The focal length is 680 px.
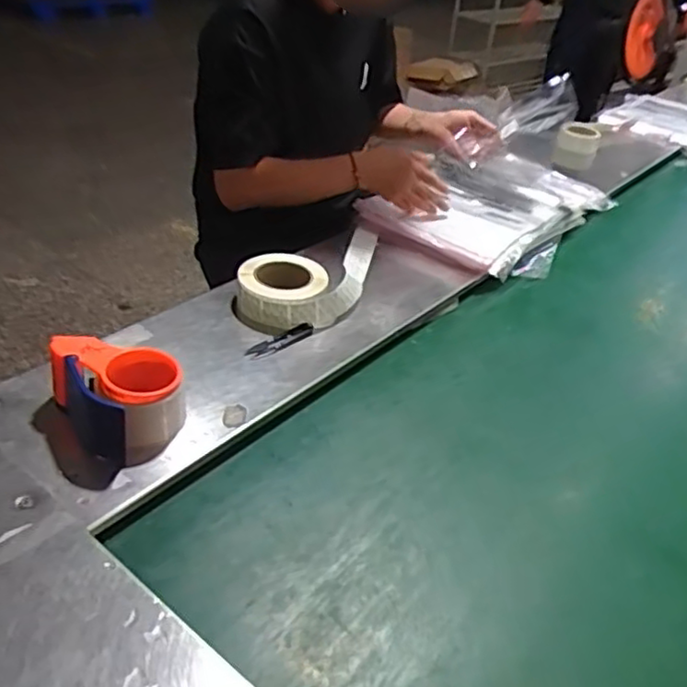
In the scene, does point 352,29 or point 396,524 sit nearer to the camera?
point 396,524

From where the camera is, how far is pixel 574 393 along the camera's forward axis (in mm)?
882

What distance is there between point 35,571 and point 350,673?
278 mm

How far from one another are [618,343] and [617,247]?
0.354 metres

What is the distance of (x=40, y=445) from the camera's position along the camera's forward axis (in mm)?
696

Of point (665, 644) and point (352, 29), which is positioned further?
point (352, 29)

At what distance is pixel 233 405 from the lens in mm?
773

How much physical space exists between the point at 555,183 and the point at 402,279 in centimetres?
47.6

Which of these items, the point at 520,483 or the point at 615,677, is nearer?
the point at 615,677

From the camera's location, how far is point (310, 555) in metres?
0.641

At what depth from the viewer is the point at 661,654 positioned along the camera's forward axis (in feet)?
1.926

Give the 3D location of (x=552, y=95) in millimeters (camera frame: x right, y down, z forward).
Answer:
(353, -420, 1146)

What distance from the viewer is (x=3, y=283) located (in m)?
2.220

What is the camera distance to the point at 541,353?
0.956 metres

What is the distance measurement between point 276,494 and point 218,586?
0.123m

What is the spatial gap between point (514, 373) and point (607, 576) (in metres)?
0.317

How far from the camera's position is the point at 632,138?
182.4 centimetres

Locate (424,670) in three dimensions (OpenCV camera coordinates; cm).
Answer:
(6.7, 27.2, 56.4)

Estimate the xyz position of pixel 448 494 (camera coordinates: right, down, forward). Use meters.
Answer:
(0.112, 0.161, 0.725)

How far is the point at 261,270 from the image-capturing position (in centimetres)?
96.0

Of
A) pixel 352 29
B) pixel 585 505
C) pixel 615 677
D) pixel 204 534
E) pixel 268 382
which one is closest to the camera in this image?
pixel 615 677

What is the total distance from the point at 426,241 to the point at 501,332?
0.235 metres

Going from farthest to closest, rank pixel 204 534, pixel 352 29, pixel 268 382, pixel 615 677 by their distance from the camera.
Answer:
1. pixel 352 29
2. pixel 268 382
3. pixel 204 534
4. pixel 615 677
